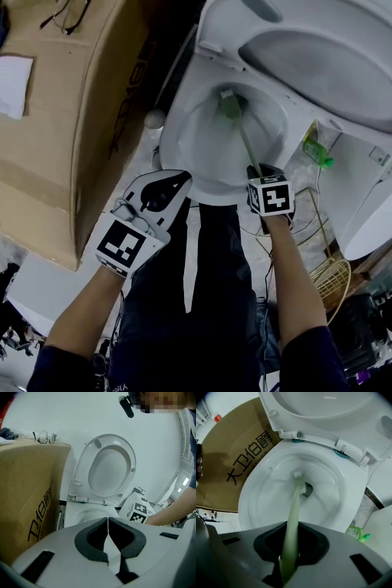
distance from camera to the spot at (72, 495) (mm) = 293
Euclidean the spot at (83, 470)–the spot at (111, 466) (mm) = 147
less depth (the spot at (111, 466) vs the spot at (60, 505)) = spot at (111, 466)
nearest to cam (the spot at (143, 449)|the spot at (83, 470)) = spot at (83, 470)
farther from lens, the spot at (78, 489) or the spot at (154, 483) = spot at (154, 483)
